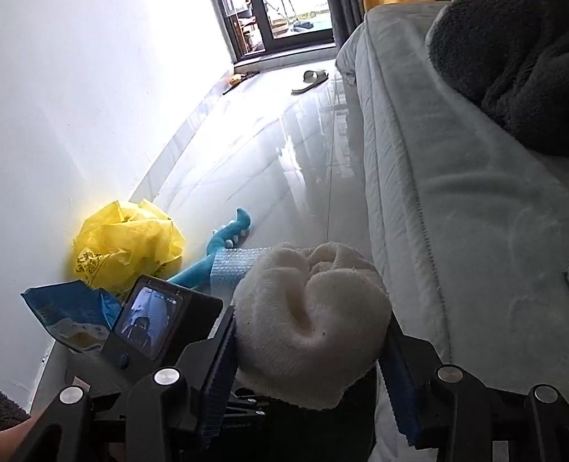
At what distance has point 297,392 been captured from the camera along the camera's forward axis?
0.10 m

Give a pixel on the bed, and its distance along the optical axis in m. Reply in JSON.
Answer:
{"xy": [473, 194], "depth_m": 0.255}

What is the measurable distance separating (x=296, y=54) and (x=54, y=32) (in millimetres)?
1533

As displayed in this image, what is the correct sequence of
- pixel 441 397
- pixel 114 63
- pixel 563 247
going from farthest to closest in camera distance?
pixel 114 63, pixel 563 247, pixel 441 397

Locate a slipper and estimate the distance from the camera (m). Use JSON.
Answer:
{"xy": [309, 78], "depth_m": 1.669}

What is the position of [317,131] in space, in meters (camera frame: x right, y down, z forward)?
(0.128, -0.394, 1.286)

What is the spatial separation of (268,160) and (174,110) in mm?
584

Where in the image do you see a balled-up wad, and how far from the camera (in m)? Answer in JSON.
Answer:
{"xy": [309, 326], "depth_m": 0.100}

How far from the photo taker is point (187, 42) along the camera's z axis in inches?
60.83

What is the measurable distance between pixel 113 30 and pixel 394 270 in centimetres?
132.4

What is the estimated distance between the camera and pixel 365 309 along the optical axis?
0.320ft

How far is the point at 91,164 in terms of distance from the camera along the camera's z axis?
96.1 cm

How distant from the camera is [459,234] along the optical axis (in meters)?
0.24

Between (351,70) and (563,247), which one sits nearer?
(563,247)

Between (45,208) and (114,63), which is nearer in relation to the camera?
(45,208)

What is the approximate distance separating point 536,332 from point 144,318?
0.26 m

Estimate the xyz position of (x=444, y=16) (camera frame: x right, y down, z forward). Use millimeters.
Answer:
(183, -252, 302)

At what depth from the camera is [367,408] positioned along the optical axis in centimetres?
31.8

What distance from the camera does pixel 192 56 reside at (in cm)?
160.7

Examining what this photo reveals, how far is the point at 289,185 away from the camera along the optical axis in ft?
3.56
